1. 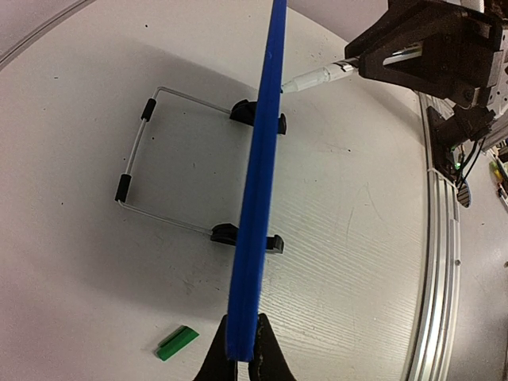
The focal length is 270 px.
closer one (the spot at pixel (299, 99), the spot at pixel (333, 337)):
the spot at pixel (333, 337)
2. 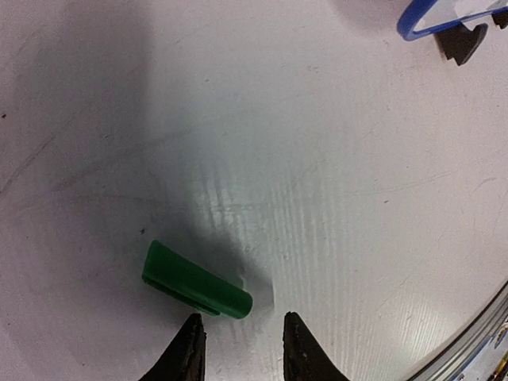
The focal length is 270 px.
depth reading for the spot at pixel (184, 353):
0.06 meters
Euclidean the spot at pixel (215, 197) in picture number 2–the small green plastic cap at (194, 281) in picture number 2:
0.03 meters
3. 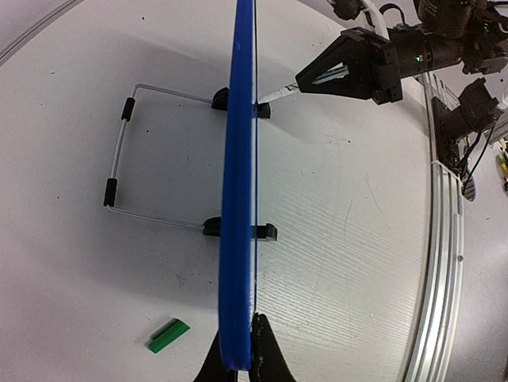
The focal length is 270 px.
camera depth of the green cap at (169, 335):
0.21 meters
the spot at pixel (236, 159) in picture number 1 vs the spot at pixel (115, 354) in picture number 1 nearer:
the spot at pixel (115, 354) in picture number 1
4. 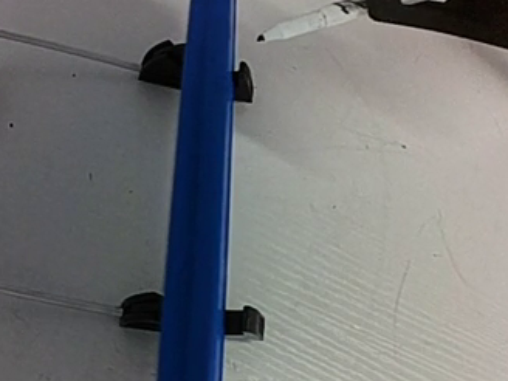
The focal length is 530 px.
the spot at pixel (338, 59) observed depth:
0.41 meters
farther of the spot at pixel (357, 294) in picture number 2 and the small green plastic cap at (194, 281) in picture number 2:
the spot at pixel (357, 294) in picture number 2
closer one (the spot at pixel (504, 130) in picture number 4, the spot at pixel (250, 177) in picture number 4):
the spot at pixel (250, 177) in picture number 4
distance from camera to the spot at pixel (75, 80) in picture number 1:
0.29 meters
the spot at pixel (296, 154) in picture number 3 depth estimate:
0.34 meters
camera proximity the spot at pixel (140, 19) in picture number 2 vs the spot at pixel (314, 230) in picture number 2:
the spot at pixel (140, 19) in picture number 2
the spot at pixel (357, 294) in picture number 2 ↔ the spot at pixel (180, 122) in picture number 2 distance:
0.11 meters
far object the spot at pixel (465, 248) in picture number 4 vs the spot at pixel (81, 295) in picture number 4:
the spot at pixel (465, 248) in picture number 4
